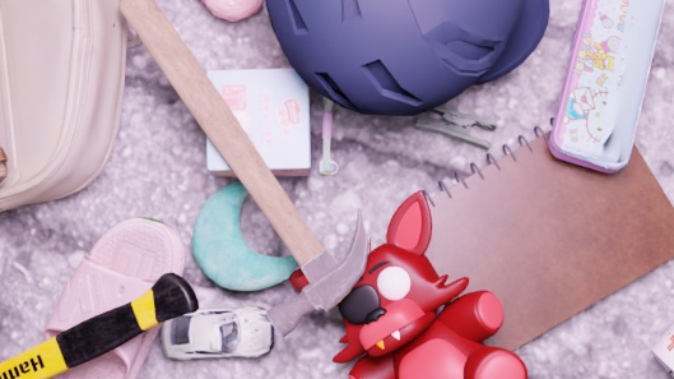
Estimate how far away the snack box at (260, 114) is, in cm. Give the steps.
Edge pixels: (279, 68), (280, 177)
Actual size ≈ 10.1 cm
Size in the image = √((280 - 279)² + (177 - 68)²) = 109 px
Focal length ≈ 1170 px
Depth = focal length × actual size / size in the image = 1170 × 10.1 / 109 = 108.4 cm
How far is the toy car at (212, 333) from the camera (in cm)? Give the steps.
Edge pixels: (160, 337), (278, 334)
Actual size ≈ 10.9 cm
Size in the image = √((278 - 160)² + (337 - 334)²) = 118 px
Depth = focal length × actual size / size in the image = 1170 × 10.9 / 118 = 108.1 cm
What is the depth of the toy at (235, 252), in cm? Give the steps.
Edge pixels: (210, 196), (271, 287)
Actual size ≈ 10.2 cm
Size in the image = √((271 - 210)² + (287 - 196)²) = 110 px
Depth = focal length × actual size / size in the image = 1170 × 10.2 / 110 = 108.5 cm
